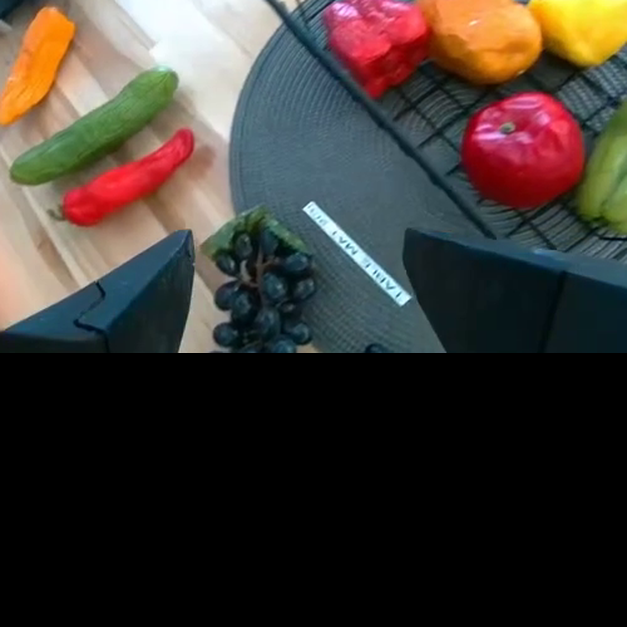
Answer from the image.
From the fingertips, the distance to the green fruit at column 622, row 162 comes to 22.0 centimetres.
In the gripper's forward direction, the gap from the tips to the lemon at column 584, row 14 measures 17.7 centimetres.
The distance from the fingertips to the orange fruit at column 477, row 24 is 23.5 centimetres.
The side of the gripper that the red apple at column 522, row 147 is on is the right.
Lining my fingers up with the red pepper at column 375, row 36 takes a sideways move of 6.4 centimetres right.
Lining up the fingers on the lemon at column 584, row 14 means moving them 19.1 centimetres right and 6.2 centimetres up.
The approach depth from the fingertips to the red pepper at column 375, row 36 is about 19.5 centimetres.
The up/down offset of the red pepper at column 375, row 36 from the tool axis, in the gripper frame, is 4.7 centimetres up.
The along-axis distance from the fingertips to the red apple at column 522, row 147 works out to 12.6 centimetres.
